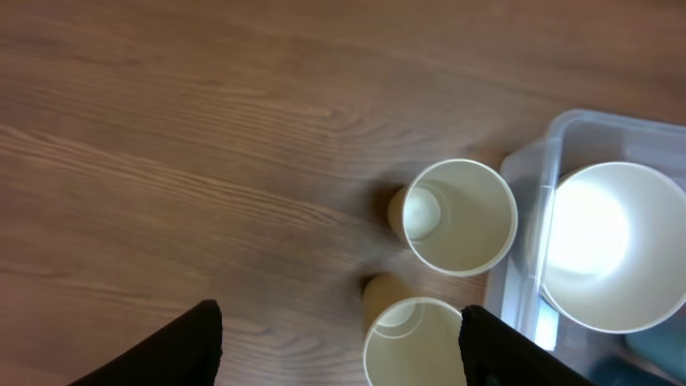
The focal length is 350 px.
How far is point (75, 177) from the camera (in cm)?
43.7
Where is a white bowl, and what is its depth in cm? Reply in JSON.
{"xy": [615, 267], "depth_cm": 40.0}
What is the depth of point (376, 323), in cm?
26.8
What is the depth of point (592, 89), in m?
0.447
